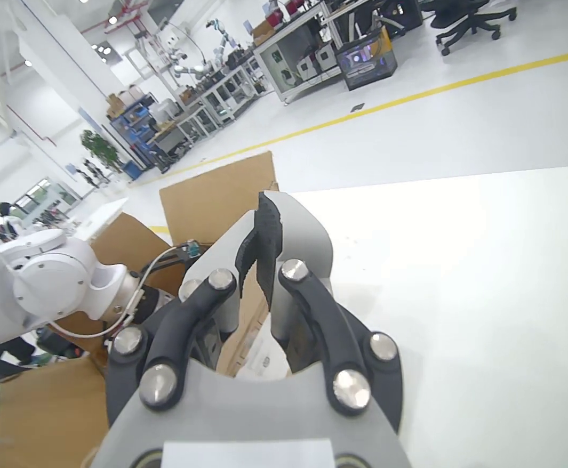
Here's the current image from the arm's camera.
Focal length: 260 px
* **measured depth of the spot at (119, 437):** 5 centimetres
* **measured depth of the spot at (94, 82):** 456 centimetres
* **the spot at (291, 119) farther than the spot at (218, 274) by:** 309 centimetres
* **deeper of the spot at (384, 67) and the spot at (499, 98):** The spot at (384, 67)
